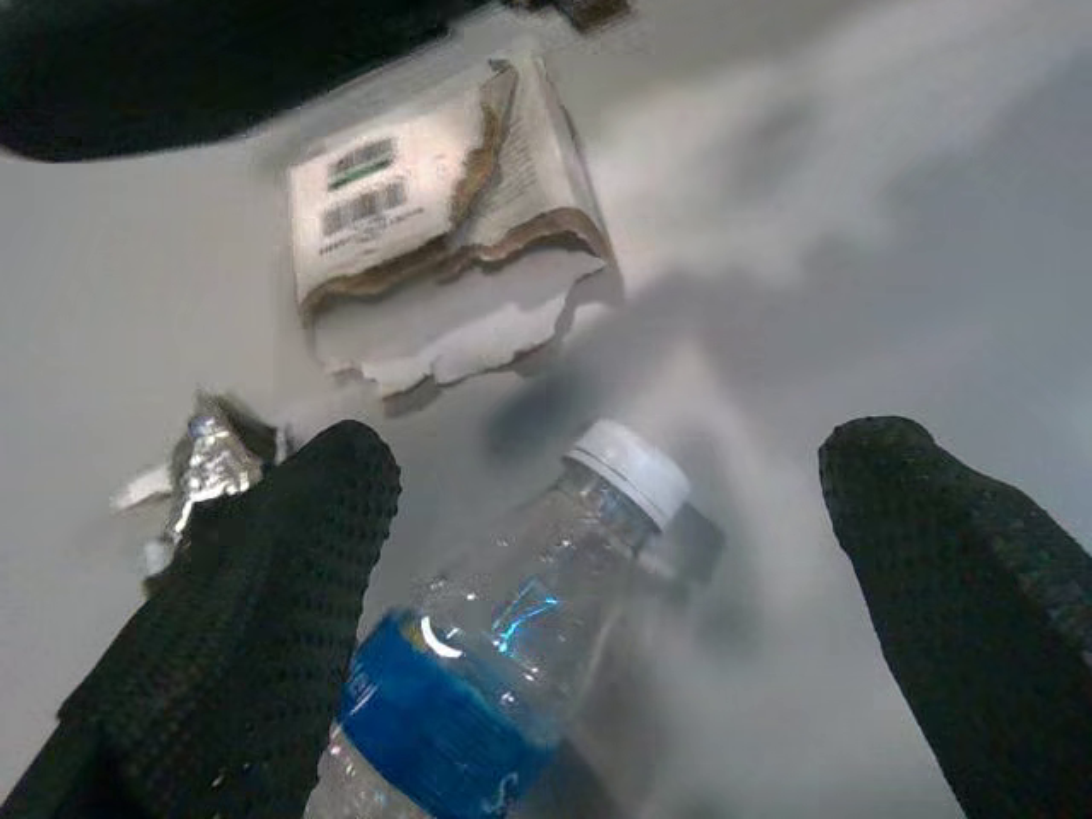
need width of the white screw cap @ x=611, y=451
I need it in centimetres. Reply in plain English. The breadth of the white screw cap @ x=611, y=451 is about 1.3 centimeters.
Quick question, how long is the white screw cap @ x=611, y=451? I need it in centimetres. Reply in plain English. The longest visible dimension of the white screw cap @ x=611, y=451 is 2.8 centimeters.
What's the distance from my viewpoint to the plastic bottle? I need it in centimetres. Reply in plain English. From the lens, the plastic bottle is about 14.1 centimeters away.
